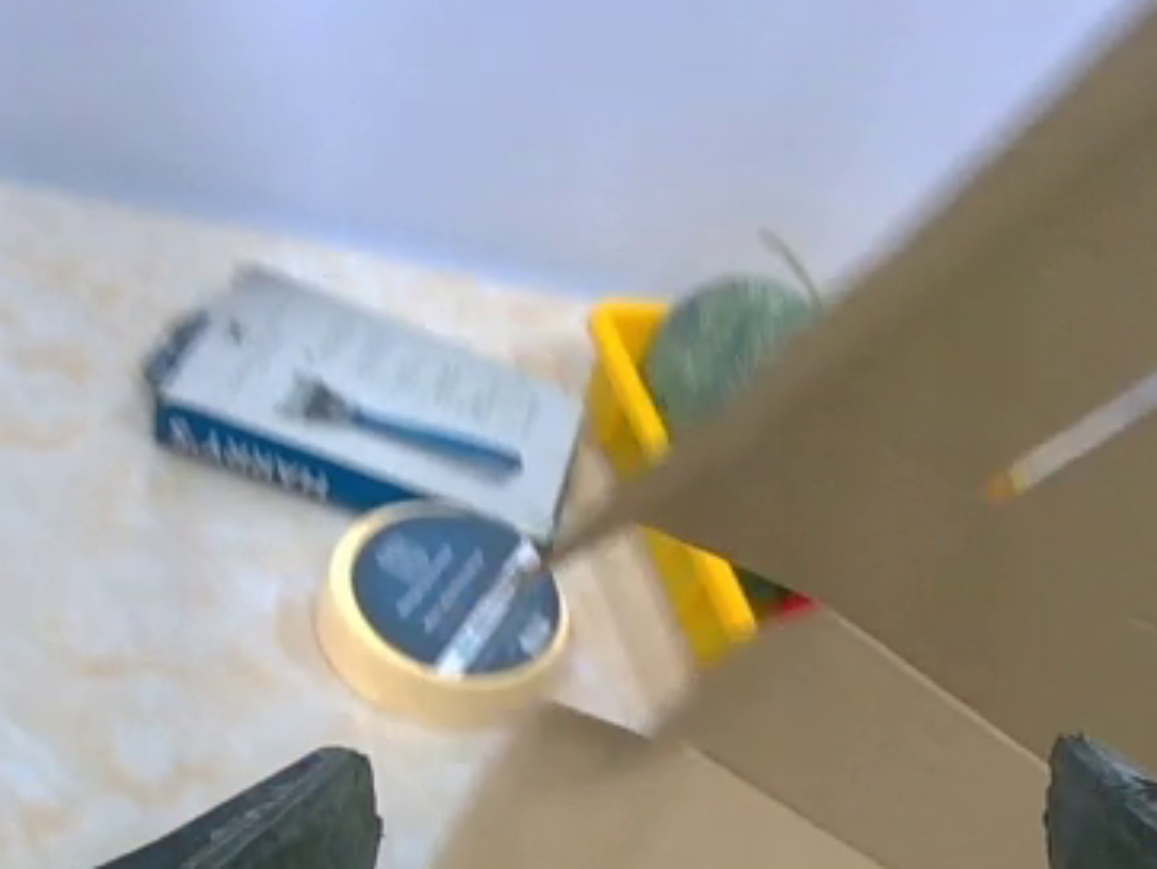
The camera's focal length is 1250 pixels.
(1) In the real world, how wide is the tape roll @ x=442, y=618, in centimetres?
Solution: Approximately 10.6 centimetres
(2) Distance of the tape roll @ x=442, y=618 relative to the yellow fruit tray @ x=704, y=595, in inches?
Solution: Approximately 5.2 inches
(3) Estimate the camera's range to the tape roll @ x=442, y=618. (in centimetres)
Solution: Approximately 54.4 centimetres
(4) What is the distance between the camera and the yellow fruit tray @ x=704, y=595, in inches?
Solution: Approximately 24.1 inches
